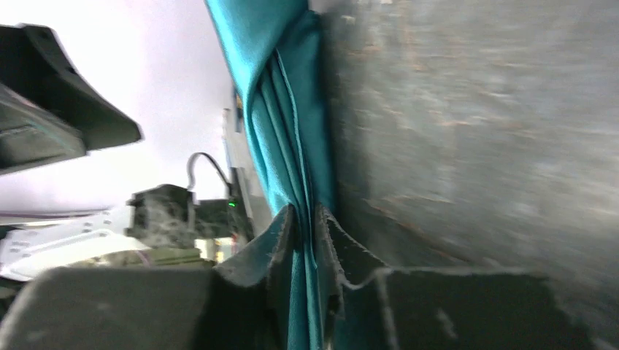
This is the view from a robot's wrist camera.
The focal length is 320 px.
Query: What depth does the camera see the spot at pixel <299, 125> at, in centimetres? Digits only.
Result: 15.9
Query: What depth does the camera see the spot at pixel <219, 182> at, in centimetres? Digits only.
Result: 81.3
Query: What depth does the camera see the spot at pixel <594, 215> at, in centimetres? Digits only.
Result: 6.2
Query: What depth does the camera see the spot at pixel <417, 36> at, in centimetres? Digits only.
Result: 10.8
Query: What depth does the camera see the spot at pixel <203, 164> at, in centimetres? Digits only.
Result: 78.2
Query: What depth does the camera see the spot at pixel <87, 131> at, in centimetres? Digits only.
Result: 23.6
